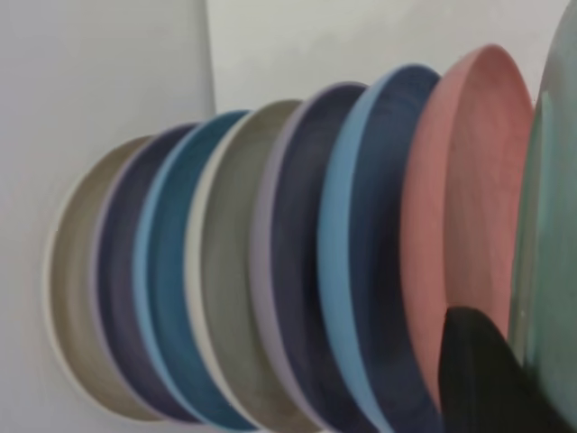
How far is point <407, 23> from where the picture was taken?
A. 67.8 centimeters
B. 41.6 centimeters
B

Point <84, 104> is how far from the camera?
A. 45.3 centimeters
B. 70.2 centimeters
A

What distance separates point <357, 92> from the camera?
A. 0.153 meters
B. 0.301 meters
B

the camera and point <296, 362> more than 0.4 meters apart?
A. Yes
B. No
B

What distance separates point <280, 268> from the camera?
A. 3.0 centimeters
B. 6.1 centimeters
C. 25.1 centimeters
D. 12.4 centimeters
C

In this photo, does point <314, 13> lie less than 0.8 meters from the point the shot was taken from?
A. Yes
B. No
A

